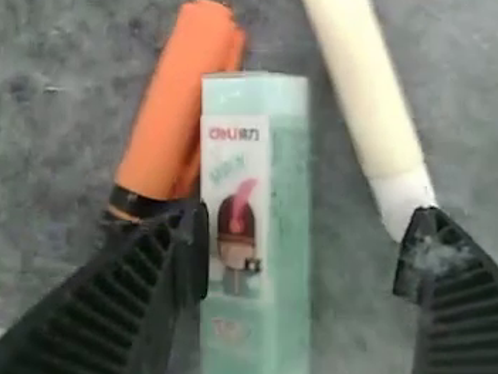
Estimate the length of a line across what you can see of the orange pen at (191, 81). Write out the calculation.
True size ≈ 4.2 cm
Edges: (148, 198), (220, 4)
Size in the image = √((220 − 148)² + (198 − 4)²) = 207 px
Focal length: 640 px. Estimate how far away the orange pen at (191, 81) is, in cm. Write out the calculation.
Depth = focal length × true size ÷ size in the image = 640 × 4.2 ÷ 207 = 13.0 cm
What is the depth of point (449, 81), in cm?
13.5
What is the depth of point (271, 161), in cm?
12.0
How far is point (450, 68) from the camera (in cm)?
13.5
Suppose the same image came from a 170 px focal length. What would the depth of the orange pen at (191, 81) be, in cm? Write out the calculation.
Depth = focal length × true size ÷ size in the image = 170 × 4.2 ÷ 207 = 3.4 cm
